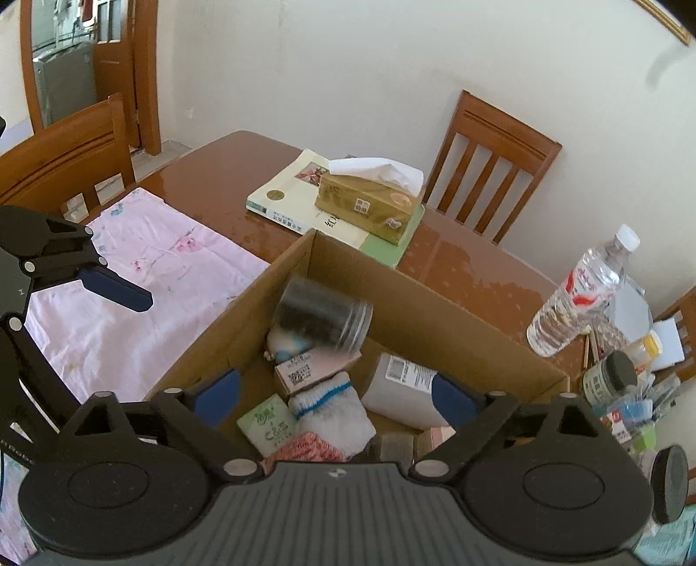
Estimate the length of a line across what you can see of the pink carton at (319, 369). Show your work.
Physical size: about 3.0 cm
Edges: (310, 350), (325, 380)
Size in the image = sqrt((325 - 310)^2 + (380 - 350)^2) = 34 px
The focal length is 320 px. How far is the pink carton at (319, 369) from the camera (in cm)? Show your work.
Distance = focal length * physical size / size in the image = 320 * 3.0 / 34 = 28.2 cm
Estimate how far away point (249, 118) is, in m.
1.367
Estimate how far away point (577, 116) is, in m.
0.717
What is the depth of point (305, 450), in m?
0.197
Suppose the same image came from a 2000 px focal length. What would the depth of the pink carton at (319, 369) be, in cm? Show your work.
Distance = focal length * physical size / size in the image = 2000 * 3.0 / 34 = 176.5 cm
